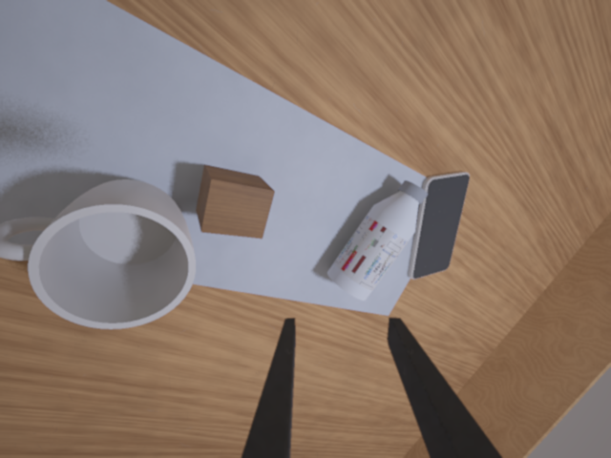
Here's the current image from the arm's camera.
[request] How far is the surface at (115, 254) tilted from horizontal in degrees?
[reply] 0°
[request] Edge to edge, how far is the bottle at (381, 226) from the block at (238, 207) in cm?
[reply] 11.2cm
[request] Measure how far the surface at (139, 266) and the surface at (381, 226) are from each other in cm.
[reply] 24.1cm
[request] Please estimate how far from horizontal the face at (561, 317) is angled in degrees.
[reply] 90°
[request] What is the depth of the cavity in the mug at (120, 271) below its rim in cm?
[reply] 7.6cm
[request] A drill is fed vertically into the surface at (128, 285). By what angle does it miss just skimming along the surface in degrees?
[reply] 4°
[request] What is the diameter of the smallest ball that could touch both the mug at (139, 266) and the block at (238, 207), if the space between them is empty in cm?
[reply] 0.8cm
